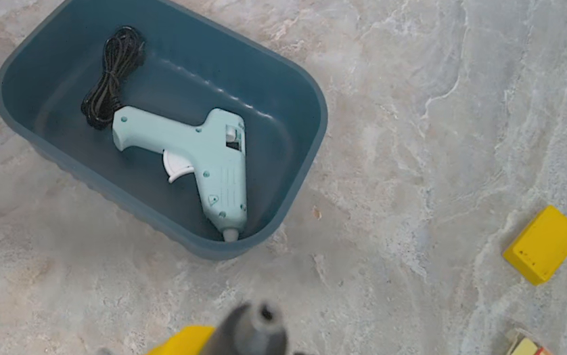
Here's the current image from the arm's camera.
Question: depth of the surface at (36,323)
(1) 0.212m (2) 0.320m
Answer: 2

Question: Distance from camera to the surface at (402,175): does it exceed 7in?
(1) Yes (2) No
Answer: 1

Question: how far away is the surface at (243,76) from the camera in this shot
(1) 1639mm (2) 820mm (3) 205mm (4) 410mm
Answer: 4

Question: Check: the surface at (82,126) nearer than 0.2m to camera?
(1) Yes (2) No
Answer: 2

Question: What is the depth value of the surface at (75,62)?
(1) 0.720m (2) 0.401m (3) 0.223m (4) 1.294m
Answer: 2

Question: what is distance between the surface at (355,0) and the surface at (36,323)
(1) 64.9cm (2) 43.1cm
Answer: 2

